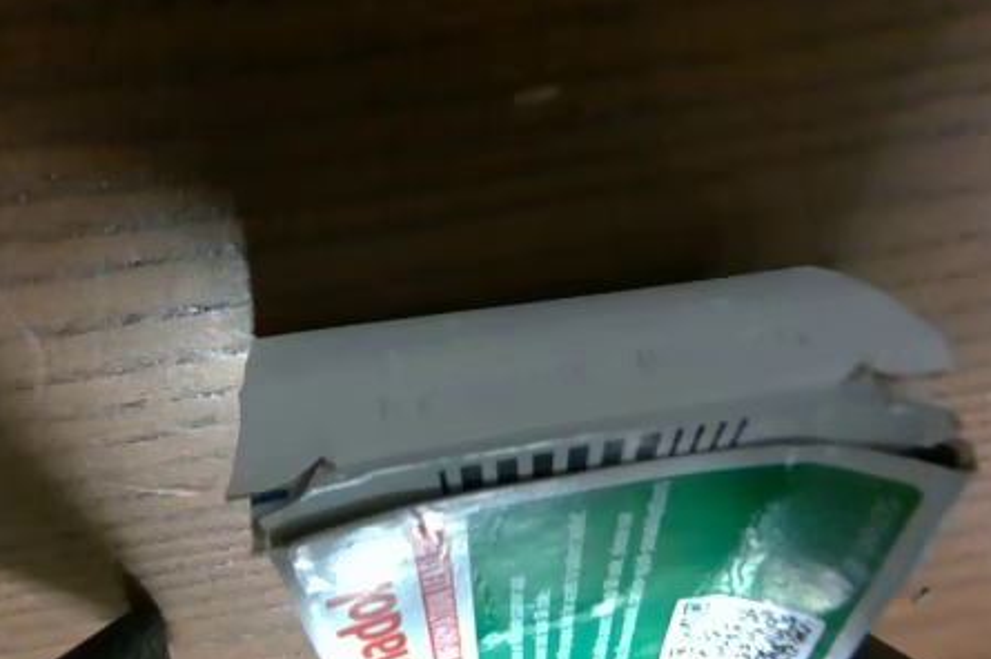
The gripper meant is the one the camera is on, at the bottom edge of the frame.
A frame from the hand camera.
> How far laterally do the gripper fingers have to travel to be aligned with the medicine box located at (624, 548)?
About 16 millimetres to the right, I think.
